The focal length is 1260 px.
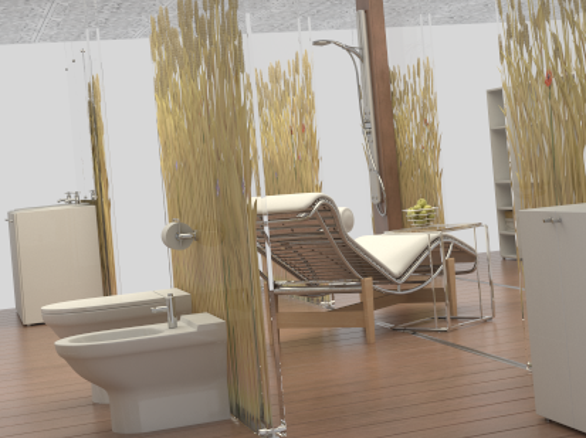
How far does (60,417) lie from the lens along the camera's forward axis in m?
5.41

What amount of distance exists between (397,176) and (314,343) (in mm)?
3895

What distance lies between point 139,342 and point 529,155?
1684 millimetres

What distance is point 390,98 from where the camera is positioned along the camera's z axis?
10451 millimetres

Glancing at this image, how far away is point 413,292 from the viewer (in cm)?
744

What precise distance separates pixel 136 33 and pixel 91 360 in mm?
11634

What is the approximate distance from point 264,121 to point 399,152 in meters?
1.43

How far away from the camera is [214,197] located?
4.90 meters

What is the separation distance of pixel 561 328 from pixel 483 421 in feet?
1.71

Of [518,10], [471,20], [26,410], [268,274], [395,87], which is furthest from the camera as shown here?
[471,20]

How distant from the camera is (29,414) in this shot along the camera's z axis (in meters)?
5.56

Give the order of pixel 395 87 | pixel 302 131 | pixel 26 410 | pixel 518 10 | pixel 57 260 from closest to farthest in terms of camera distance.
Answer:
pixel 518 10
pixel 26 410
pixel 302 131
pixel 57 260
pixel 395 87

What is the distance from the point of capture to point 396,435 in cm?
432

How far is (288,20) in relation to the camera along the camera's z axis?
8.54 metres

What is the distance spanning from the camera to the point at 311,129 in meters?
8.38

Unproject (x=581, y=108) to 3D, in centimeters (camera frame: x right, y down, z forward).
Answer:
(106, -41, 454)

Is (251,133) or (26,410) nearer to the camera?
(251,133)

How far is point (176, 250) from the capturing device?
5.93 meters

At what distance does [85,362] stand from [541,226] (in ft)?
5.88

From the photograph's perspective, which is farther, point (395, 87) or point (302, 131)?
point (395, 87)

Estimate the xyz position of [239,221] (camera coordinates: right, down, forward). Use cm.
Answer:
(-19, 1, 450)

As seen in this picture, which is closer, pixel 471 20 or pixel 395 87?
pixel 395 87

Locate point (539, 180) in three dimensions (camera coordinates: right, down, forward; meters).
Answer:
(0.98, -0.15, 4.95)
